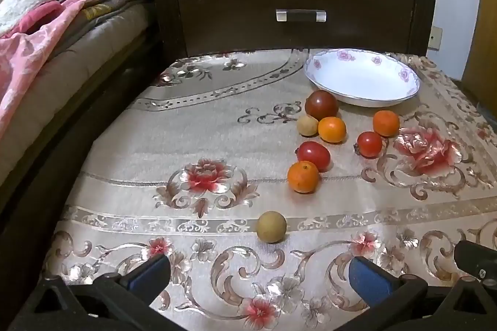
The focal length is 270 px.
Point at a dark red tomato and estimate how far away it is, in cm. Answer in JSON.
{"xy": [321, 105], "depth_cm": 30.6}
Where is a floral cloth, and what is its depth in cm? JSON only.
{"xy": [198, 130], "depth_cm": 33.3}
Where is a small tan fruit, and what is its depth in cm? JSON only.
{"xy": [306, 125], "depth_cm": 30.2}
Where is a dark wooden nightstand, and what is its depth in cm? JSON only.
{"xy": [294, 1], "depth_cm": 39.4}
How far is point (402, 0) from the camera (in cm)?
36.0
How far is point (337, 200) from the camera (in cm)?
25.0
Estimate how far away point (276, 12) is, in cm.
39.9
